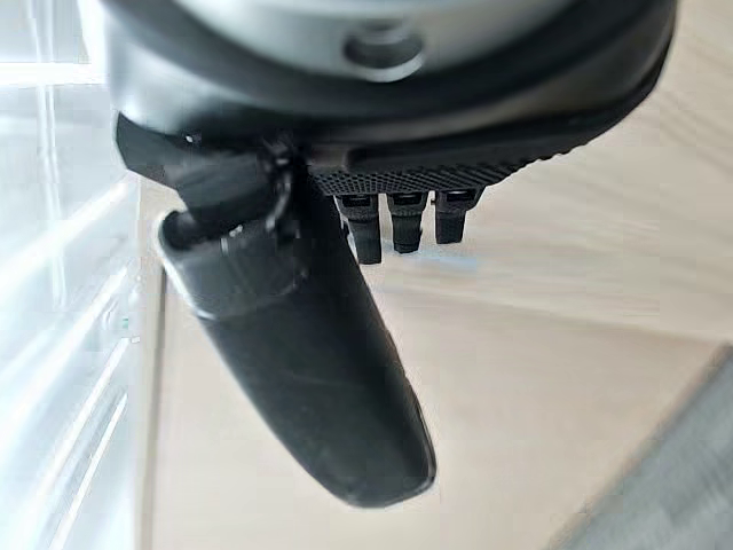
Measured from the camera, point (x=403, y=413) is 8.3 centimeters away.
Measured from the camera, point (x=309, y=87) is 5.0 centimeters away.
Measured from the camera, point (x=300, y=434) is 7.6 centimeters away.
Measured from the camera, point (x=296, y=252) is 6.1 centimeters away.
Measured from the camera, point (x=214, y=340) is 6.5 centimeters away.
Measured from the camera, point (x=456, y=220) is 20.7 centimeters away.
